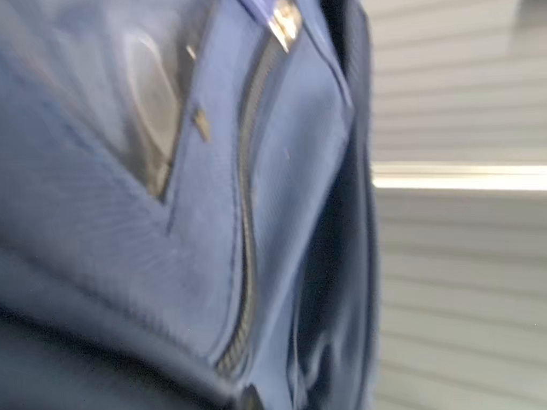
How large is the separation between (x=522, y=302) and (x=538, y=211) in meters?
0.17

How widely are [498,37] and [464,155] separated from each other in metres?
0.30

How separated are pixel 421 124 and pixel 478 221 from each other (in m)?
0.23

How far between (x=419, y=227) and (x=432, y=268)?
87 mm

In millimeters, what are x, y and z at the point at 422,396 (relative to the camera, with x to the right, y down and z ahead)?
(271, 337, 739)

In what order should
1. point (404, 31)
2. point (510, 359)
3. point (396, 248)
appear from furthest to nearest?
point (396, 248) > point (510, 359) > point (404, 31)

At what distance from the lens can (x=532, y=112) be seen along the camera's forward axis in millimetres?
681

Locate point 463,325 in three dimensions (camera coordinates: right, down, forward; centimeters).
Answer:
(35.4, 21.6, 76.5)

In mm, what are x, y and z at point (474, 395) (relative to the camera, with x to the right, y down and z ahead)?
(349, 319, 718)

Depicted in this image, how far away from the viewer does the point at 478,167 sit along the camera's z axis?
33.34 inches

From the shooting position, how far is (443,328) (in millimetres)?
773

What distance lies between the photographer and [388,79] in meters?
0.66

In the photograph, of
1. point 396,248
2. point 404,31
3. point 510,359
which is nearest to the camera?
point 404,31

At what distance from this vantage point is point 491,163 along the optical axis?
0.83 metres

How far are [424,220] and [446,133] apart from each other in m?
0.19

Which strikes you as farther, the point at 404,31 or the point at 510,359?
the point at 510,359

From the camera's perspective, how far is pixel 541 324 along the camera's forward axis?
2.403 feet

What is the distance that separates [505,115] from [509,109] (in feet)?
0.06

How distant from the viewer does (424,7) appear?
1.739ft

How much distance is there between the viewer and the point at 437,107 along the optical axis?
707 mm

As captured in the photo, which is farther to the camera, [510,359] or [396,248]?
[396,248]

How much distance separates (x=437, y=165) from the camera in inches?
34.40
